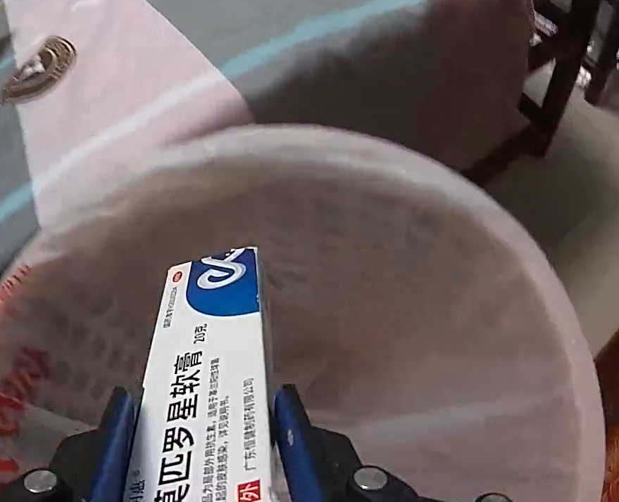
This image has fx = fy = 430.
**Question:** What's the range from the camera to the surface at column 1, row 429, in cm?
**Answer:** approximately 16.1 centimetres

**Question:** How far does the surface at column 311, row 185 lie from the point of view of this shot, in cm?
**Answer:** approximately 19.6 centimetres

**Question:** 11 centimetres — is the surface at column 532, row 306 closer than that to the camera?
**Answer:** no

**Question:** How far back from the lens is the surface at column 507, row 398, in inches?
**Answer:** approximately 6.9 inches

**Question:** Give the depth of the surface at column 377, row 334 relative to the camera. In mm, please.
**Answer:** approximately 292 millimetres

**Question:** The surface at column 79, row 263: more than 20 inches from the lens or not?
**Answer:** no

